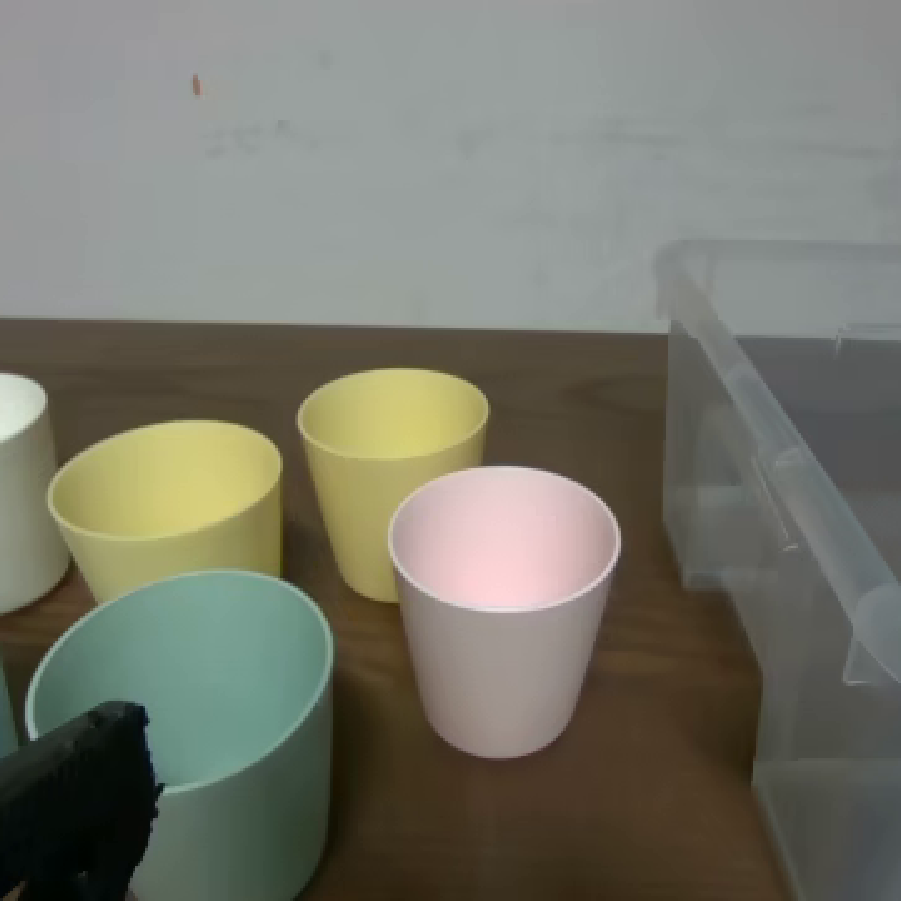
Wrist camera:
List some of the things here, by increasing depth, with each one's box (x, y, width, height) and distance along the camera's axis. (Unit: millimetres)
1. green cup: [25, 571, 310, 330], 257 mm
2. pink cup: [388, 466, 233, 292], 312 mm
3. yellow cup: [48, 420, 235, 183], 315 mm
4. yellow cup: [298, 368, 190, 235], 364 mm

